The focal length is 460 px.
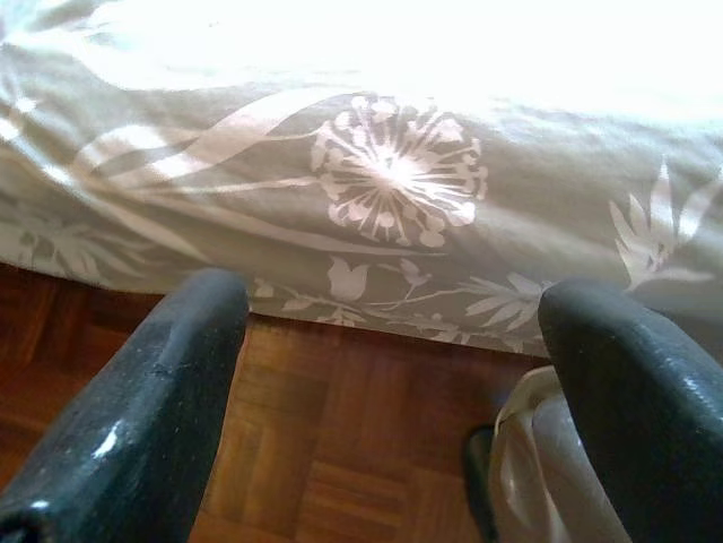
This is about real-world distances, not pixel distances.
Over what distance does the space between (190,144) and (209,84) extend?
0.104 ft

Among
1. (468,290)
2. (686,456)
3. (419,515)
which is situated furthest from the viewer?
(419,515)

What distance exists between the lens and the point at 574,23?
0.204 m

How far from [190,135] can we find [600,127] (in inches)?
7.72

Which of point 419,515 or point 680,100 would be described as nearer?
point 680,100

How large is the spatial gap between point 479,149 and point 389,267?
0.085 metres

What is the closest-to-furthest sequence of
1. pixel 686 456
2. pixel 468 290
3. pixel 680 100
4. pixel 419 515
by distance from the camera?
pixel 686 456 → pixel 680 100 → pixel 468 290 → pixel 419 515

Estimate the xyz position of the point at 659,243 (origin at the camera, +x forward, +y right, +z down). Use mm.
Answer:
(204, 136, -13)

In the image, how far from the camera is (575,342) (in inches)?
3.44

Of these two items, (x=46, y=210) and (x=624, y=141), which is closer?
(x=624, y=141)

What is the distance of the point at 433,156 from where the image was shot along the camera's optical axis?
8.36 inches

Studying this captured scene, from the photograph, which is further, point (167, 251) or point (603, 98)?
point (167, 251)

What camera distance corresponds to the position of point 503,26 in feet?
0.685

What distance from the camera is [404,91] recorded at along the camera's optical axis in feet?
0.695

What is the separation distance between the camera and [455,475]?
0.569m

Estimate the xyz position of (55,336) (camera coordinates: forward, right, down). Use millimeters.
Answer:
(684, -455, 96)

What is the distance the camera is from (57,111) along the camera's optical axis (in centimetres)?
24.7

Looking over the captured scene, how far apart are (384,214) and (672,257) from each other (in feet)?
0.441

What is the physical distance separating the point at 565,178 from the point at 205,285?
17.1 cm

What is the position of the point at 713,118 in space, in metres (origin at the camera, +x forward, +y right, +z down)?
(0.189, 0.148, -0.065)

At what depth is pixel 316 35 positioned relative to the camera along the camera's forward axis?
0.733 feet

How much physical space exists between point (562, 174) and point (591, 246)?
38 mm

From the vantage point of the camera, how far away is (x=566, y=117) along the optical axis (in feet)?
0.648
